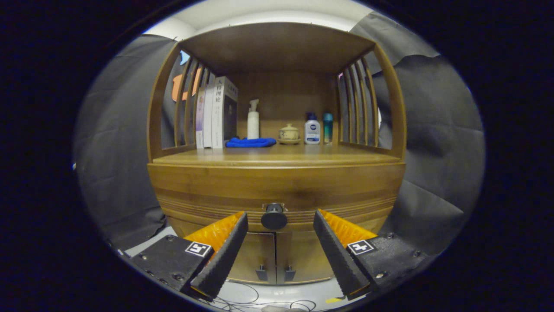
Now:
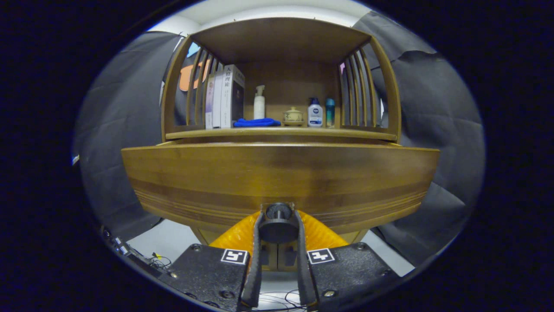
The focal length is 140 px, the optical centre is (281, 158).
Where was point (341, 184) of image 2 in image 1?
[316, 194]
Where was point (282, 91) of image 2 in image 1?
[277, 105]
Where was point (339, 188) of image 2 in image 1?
[314, 197]
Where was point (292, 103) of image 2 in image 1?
[288, 118]
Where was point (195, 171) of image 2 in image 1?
[217, 186]
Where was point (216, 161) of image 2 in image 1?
[233, 180]
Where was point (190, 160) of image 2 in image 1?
[213, 179]
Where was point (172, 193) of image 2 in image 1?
[195, 202]
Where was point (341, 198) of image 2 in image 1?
[317, 204]
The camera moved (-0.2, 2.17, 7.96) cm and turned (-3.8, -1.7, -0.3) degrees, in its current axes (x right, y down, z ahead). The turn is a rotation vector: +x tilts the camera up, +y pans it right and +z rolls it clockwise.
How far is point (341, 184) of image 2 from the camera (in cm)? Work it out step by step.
Same point in image 1: (316, 194)
Lens distortion: too large to triangulate
Depth by eye ≈ 14.0 cm
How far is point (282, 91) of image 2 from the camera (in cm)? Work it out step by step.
Same point in image 1: (277, 105)
Lens distortion: too large to triangulate
Depth by eye ≈ 59.8 cm
